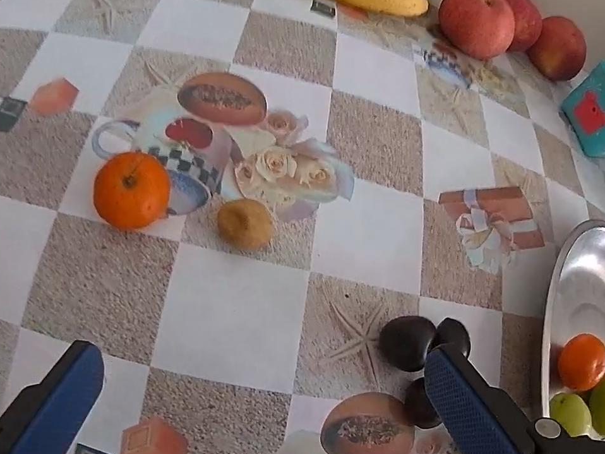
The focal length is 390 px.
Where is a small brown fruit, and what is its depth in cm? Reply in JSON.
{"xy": [245, 222], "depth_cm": 17.4}
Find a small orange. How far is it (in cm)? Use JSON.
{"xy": [132, 182], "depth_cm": 16.3}
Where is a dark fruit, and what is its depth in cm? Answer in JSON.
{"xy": [406, 339], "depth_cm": 16.9}
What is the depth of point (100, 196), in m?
0.162
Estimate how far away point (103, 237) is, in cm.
18.0
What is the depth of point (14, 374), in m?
0.146
